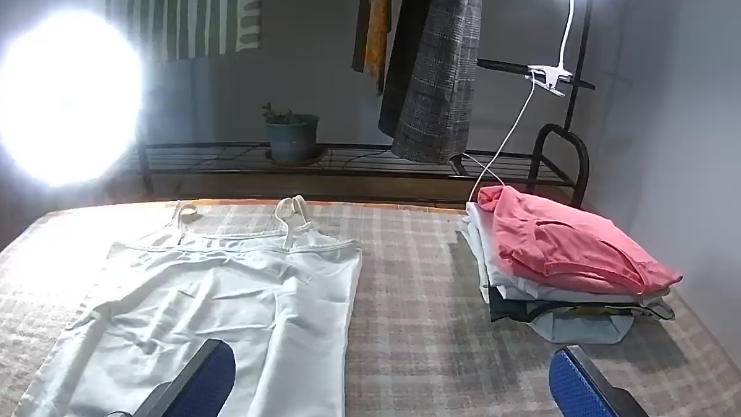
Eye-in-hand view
- Is the plant pot's width under 5.8 cm?
= no
- Depth reading at the plant pot in cm? A rough figure will do.
= 102
- How far apart are the clothes rack at [197, 161] and the plant pot at [293, 141] in real space, point to point in cm? A rough figure will do.
= 34
- How far away from the viewer does the clothes rack at [197, 161] sit in cm? A rough figure will do.
= 108
